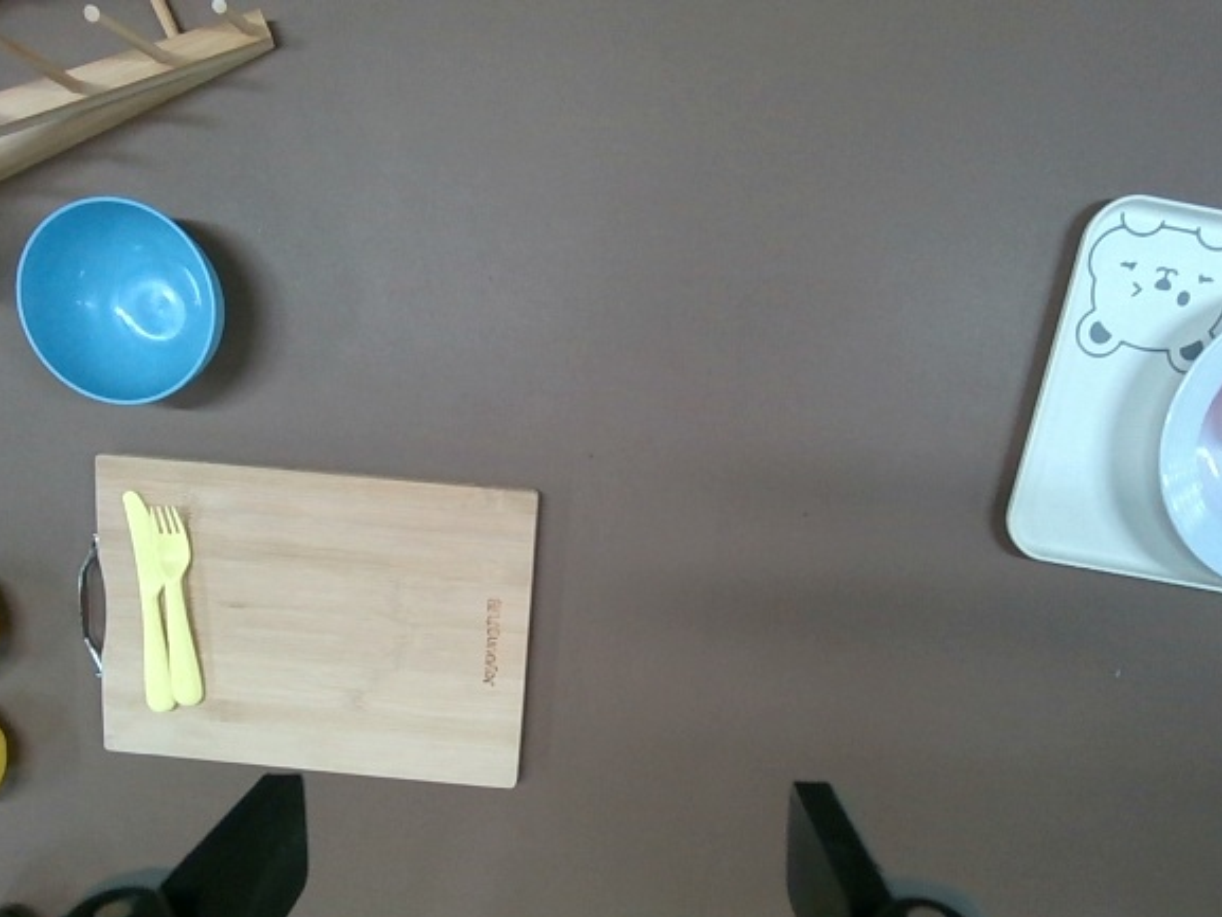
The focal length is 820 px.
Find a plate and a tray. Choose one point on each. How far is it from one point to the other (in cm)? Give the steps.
Plate: at (1214, 479), depth ≈ 60.8 cm
Tray: at (1100, 424), depth ≈ 60.1 cm
Difference across the image ≈ 9.9 cm
Depth difference = 60.8 - 60.1 = 0.7 cm
Total distance = sqrt(difference across the image^2 + depth difference^2) = sqrt(9.9^2 + 0.7^2) = 9.9 cm
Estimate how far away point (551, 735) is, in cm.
65.4
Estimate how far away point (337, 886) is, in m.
0.680
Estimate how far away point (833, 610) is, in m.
0.634
